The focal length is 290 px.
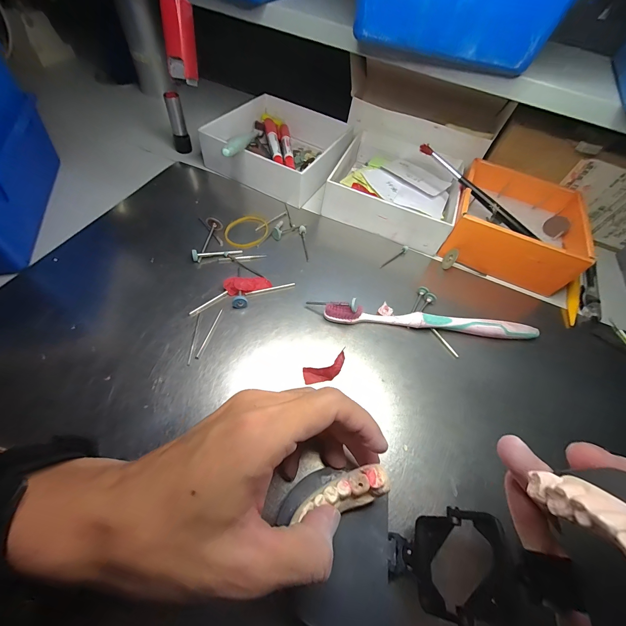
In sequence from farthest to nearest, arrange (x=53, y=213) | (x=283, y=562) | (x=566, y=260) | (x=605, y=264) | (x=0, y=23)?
1. (x=0, y=23)
2. (x=605, y=264)
3. (x=53, y=213)
4. (x=566, y=260)
5. (x=283, y=562)

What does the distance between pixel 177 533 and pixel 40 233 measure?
0.298m

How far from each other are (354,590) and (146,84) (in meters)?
0.615

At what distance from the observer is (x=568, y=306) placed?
0.927 feet

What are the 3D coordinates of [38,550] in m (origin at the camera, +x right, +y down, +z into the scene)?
(-0.098, 0.085, 0.103)

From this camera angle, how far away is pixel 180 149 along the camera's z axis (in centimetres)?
35.4

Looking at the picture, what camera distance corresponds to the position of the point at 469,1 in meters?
0.191

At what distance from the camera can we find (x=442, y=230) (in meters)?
0.280

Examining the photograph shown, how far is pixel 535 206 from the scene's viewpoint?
0.328 metres

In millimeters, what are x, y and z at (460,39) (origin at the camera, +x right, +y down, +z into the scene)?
(106, -196, 207)

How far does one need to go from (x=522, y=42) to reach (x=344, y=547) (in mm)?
341

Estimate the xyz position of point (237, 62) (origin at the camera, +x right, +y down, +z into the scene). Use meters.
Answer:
(-0.116, -0.389, 0.447)

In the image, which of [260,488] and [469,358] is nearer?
[260,488]

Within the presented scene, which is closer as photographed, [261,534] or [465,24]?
[261,534]

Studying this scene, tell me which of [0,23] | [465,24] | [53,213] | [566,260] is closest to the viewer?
[465,24]

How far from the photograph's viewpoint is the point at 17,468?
11.6 cm

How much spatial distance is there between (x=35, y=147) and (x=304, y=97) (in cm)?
44.3

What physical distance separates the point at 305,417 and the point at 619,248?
43.9 centimetres

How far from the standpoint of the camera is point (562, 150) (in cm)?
29.6

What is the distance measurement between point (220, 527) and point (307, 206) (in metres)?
0.297

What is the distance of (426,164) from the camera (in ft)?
1.174

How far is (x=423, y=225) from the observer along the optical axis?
28.3cm
